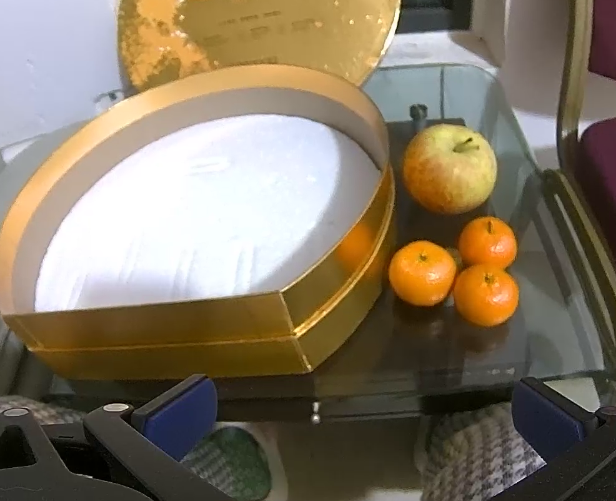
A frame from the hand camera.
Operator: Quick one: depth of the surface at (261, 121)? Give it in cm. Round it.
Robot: It's roughly 50 cm from the lens.
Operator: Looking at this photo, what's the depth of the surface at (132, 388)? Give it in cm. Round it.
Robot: I'd say 33 cm.
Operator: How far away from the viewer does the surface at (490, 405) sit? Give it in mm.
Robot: 296 mm, roughly.
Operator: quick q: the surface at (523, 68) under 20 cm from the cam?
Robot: No.
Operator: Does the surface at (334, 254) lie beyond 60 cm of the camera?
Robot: No.
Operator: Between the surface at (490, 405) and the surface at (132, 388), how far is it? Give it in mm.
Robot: I'd say 264 mm.
